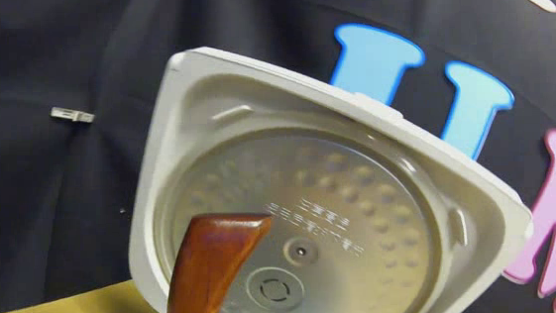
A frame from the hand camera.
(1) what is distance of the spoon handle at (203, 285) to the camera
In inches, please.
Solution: 3.8 inches
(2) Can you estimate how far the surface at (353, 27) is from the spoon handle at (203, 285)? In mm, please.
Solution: 594 millimetres
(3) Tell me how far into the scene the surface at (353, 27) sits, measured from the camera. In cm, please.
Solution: 55.3 centimetres
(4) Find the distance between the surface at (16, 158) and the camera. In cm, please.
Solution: 58.7 centimetres
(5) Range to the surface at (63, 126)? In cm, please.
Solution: 58.7 centimetres
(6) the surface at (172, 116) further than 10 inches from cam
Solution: no
